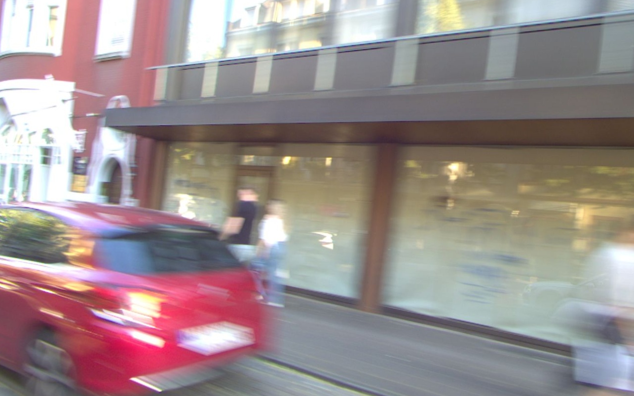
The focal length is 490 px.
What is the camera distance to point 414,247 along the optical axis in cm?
765

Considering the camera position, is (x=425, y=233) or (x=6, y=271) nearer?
(x=6, y=271)

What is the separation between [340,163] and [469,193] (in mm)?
2482

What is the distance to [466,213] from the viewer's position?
718cm

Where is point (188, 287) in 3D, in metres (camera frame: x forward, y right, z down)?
(3.69, -0.94, 0.64)

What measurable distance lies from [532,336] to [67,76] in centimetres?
1366

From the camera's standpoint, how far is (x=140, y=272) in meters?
3.62

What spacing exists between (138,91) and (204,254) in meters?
9.61

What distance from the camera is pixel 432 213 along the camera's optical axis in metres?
7.55

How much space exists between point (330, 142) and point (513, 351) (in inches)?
179

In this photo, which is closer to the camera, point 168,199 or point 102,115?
point 102,115

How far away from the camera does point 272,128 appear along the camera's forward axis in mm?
8341

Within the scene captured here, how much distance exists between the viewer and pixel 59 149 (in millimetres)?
14773

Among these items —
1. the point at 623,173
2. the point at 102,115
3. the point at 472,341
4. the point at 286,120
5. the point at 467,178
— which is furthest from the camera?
the point at 102,115

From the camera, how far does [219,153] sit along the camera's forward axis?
35.2ft

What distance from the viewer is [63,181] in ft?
47.0

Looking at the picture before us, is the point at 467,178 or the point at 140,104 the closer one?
the point at 467,178

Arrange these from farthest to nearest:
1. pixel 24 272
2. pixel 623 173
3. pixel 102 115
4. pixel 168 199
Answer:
pixel 168 199, pixel 102 115, pixel 623 173, pixel 24 272

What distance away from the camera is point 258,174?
991cm

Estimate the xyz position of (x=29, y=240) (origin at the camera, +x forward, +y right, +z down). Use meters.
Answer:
(4.17, -2.27, 0.34)

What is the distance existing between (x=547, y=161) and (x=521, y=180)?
1.38 feet

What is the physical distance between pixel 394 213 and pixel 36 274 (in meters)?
5.25

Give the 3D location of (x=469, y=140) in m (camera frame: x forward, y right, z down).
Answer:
(7.02, 2.24, -0.82)
